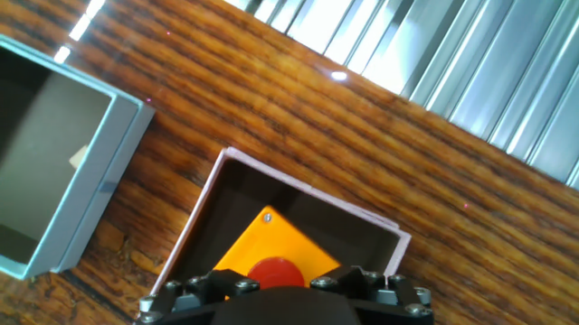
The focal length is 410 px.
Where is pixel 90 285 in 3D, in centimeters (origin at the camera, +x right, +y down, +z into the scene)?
(-17.7, 11.2, 36.0)

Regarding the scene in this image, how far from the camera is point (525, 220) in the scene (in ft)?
1.183

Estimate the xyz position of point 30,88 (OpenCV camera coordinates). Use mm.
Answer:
(-233, -63, 365)

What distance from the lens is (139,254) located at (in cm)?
36.2

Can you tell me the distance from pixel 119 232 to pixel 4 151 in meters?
0.124

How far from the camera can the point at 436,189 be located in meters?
0.363

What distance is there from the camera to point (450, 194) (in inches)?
14.29

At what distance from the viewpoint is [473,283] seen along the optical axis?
1.172ft

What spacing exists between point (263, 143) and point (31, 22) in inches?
9.51

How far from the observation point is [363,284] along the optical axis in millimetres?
153

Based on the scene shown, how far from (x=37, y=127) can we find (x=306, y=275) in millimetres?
271

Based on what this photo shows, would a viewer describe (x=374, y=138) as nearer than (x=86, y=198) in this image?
No

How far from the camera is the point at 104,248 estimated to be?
36.2cm

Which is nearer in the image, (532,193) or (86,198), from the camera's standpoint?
(86,198)

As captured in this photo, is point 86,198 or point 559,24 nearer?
point 86,198

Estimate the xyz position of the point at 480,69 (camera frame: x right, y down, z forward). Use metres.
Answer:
(0.171, -0.081, 0.373)

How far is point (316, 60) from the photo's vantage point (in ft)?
1.222

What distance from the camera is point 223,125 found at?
369mm

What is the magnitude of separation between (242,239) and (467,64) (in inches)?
10.07

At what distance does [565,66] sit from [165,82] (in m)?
0.364

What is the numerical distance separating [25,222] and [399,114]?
1.126 ft
